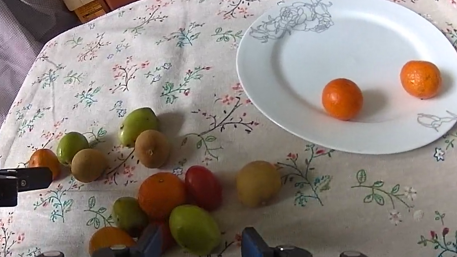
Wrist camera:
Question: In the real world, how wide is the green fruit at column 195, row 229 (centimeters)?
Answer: About 2.3 cm.

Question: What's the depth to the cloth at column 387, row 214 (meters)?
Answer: The cloth at column 387, row 214 sits about 0.162 m away.

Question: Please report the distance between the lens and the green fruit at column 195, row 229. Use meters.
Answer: It's roughly 0.149 m from the lens.

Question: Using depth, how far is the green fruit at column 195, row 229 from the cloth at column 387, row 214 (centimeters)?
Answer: I get 12.0 cm.

